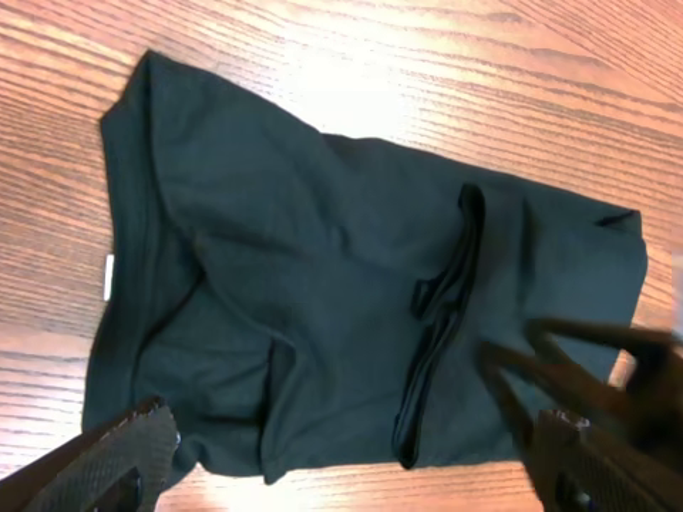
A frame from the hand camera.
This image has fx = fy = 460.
- When the folded black T-shirt at <323, 285> is moved to the small white tag, does it go right or left in the photo?
- left
- Is it true that advancing the gripper 8.9 centimeters would make its fingertips undershoot the folded black T-shirt at <323, 285>?
- yep
- Would the gripper's fingertips be short of the small white tag after a 7 centimeters push forward?
- yep
